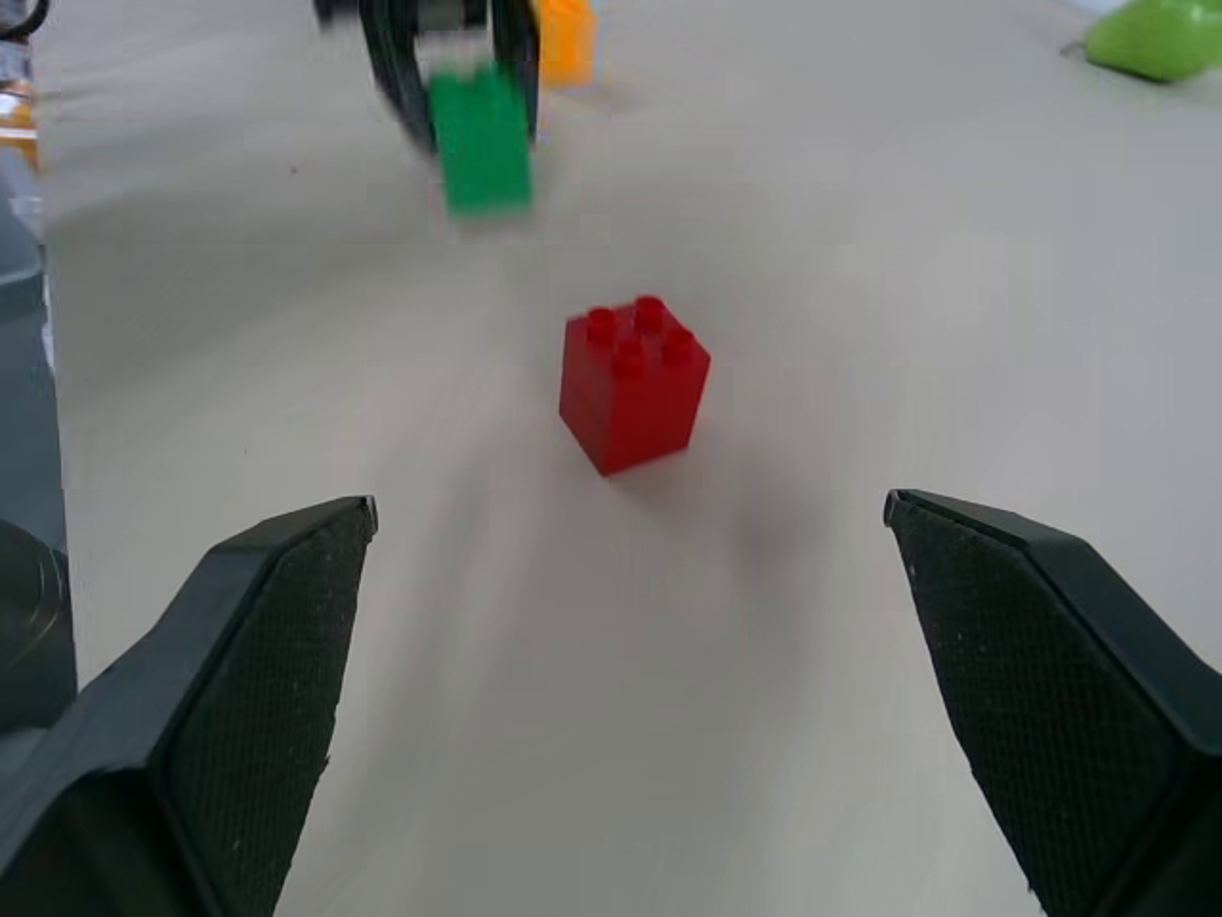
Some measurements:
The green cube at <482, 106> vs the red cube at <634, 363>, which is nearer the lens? the red cube
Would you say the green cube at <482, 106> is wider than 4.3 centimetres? no
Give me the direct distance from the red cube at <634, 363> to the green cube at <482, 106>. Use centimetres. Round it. approx. 11 centimetres
